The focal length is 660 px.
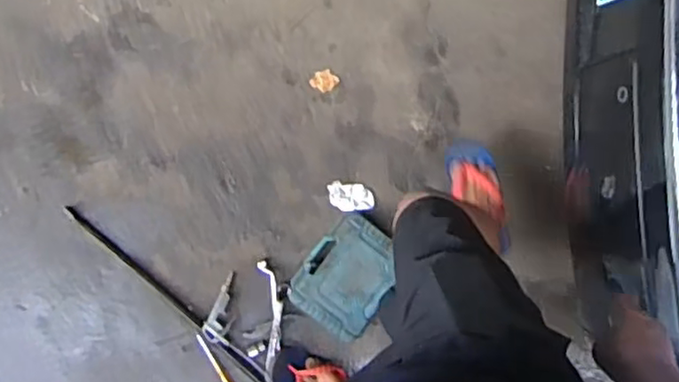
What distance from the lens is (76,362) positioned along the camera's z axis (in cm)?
136.6

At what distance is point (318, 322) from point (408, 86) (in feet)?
1.797

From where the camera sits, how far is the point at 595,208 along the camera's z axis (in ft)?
3.523

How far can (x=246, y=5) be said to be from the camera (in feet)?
4.744

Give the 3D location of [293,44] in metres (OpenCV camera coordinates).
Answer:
(-0.100, -0.318, 1.449)

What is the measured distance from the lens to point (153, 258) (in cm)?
138.5

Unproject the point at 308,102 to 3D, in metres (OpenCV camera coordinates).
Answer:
(-0.067, -0.191, 1.438)

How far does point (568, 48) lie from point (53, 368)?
116.3cm

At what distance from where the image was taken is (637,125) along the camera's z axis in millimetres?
866

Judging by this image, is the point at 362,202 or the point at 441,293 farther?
the point at 362,202

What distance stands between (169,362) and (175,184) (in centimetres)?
37.2

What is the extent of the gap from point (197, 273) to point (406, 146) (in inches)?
20.70

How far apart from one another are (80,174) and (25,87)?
213mm

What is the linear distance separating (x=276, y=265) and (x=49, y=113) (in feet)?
1.874

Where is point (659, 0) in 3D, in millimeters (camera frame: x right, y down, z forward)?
(402, -239, 826)

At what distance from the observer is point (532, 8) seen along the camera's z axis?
1511 millimetres

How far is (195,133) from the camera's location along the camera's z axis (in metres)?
1.414

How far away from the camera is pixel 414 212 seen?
871 mm

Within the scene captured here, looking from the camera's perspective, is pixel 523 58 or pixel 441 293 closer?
pixel 441 293

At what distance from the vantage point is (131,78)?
4.599ft

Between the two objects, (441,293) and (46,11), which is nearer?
(441,293)
